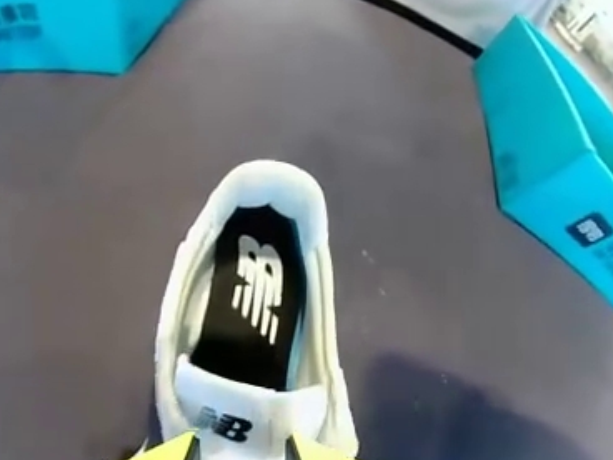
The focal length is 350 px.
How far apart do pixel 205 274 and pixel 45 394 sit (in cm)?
14.6

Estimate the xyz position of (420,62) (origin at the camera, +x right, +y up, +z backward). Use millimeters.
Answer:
(165, 238, -435)

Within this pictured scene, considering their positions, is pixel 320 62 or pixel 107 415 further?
pixel 320 62

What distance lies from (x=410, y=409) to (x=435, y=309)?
0.084 metres

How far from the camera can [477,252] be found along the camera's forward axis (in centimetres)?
31.8

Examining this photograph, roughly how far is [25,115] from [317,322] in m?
0.310

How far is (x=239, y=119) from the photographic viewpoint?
29.1 centimetres

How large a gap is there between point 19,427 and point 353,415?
9.21 inches

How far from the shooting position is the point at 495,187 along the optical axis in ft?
1.229

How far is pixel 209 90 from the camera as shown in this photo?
0.297m

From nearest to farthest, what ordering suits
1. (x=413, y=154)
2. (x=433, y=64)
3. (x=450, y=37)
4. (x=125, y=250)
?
(x=125, y=250)
(x=413, y=154)
(x=433, y=64)
(x=450, y=37)

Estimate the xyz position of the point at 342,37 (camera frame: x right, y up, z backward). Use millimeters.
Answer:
(55, 247, -400)

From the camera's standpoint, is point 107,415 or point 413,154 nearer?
point 107,415

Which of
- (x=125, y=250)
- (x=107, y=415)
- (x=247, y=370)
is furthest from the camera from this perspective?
(x=125, y=250)

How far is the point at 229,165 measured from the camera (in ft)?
0.877

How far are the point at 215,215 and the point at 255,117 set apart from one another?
0.179 m

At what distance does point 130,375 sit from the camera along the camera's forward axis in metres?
0.184

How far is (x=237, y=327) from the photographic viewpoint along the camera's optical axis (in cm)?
13.7

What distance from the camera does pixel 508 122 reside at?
37.5 centimetres

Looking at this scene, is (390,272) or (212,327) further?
(390,272)

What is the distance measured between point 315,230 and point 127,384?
0.494 feet

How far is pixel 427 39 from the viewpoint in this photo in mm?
483

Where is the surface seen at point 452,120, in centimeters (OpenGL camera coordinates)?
(18.1, 14.1, -39.5)
